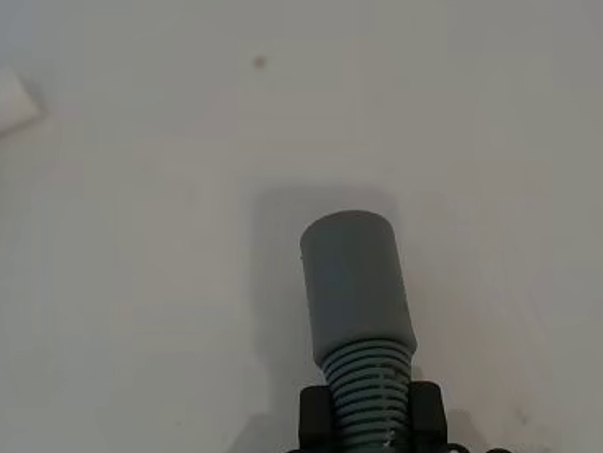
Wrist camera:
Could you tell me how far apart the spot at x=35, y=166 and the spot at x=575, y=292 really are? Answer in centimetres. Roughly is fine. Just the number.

22

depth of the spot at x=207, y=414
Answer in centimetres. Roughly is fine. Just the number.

22

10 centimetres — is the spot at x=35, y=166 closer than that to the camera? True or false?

false

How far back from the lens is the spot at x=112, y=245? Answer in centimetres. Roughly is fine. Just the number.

25

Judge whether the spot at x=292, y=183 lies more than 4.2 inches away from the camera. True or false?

true

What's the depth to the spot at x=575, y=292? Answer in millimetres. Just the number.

222

